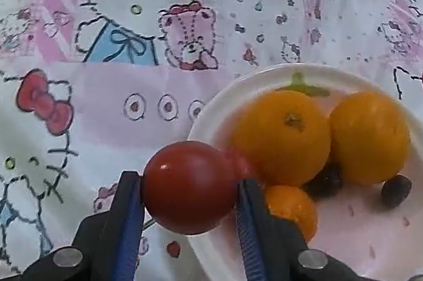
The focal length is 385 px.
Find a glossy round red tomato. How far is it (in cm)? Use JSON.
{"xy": [189, 187], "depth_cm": 10.9}
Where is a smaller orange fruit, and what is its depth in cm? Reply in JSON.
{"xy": [290, 208], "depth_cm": 20.3}
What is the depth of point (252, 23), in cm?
30.4
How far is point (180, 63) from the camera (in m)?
0.28
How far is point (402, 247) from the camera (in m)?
0.22
